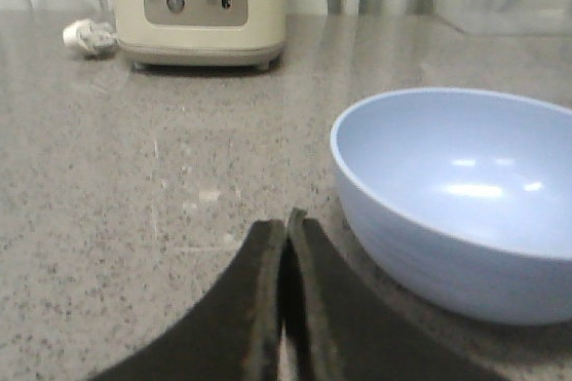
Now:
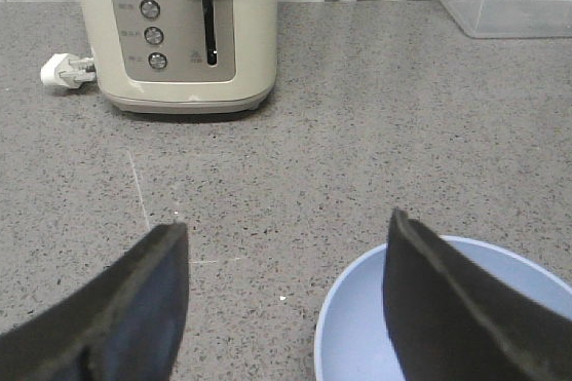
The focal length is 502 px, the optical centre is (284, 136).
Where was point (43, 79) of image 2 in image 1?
[65, 39]
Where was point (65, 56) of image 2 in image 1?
[87, 23]
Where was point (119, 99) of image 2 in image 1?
[137, 48]
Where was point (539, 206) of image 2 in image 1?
hidden
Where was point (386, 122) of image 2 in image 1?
[392, 79]
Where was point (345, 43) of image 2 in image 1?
[350, 36]
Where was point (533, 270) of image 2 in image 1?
[546, 108]
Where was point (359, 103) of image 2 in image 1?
[366, 68]
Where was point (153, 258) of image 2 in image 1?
on the gripper
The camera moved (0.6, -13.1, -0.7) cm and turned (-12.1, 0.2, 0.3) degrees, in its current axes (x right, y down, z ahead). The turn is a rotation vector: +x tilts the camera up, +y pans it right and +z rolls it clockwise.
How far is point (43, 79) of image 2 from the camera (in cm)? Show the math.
Match in image 1: (65, 39)
Lens distortion: small
With the camera's turn undone = (65, 39) rotated by (12.1, -0.2, -0.3) degrees = (47, -76)
Shift in y = -76 - 79 = -155 px
Pixels from centre = -76 - 136 = -212 px
Depth = (focal length * move down - pixels from centre * move ahead) / shift = (502 * (-13.1) - (-212) * (-0.7)) / (-155) = (-6576.2 - 148.4) / (-155) = -6724.6 / (-155) = 43.4 cm
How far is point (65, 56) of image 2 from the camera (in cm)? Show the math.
Match in image 1: (87, 23)
Lens distortion: small
With the camera's turn undone = (87, 23) rotated by (12.1, -0.2, -0.3) degrees = (69, -95)
Shift in y = -95 - 56 = -151 px
Pixels from centre = -95 - 136 = -231 px
Depth = (focal length * move down - pixels from centre * move ahead) / shift = (502 * (-13.1) - (-231) * (-0.7)) / (-151) = (-6576.2 - 161.7) / (-151) = -6737.9 / (-151) = 44.6 cm
